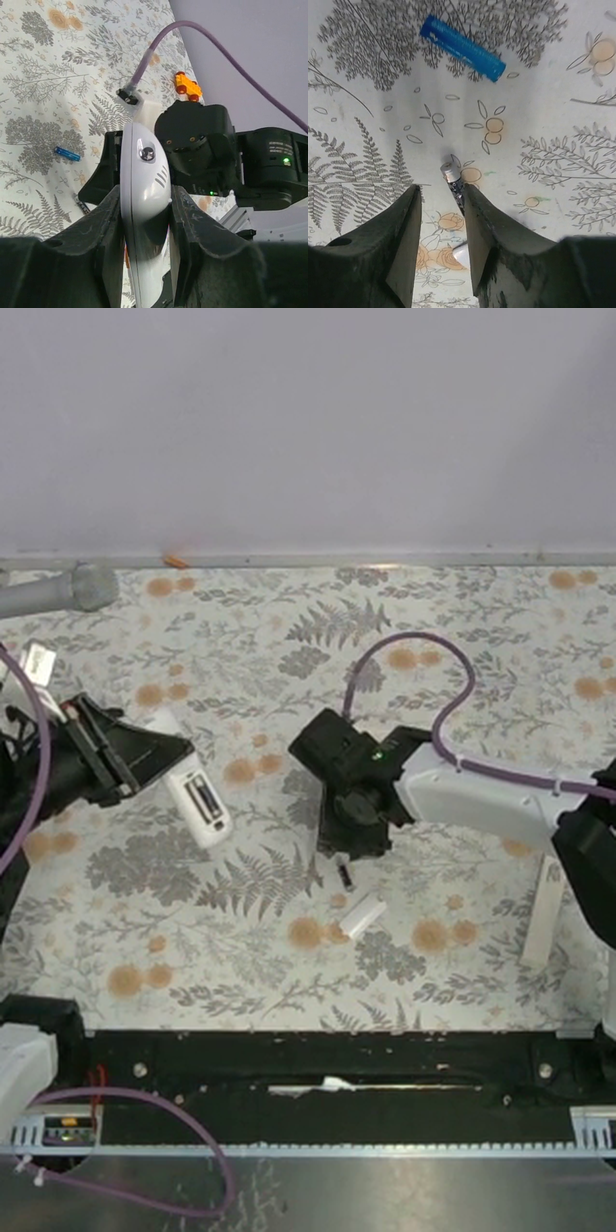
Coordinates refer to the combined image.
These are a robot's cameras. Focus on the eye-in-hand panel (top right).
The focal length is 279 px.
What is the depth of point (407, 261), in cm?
9.6
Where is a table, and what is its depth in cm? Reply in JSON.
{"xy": [581, 115], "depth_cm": 14.2}
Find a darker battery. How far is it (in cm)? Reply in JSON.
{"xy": [452, 181], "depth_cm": 17.0}
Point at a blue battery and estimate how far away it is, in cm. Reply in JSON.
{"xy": [462, 48], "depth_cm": 12.6}
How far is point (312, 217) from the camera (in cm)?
22.3
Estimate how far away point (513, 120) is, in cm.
15.0
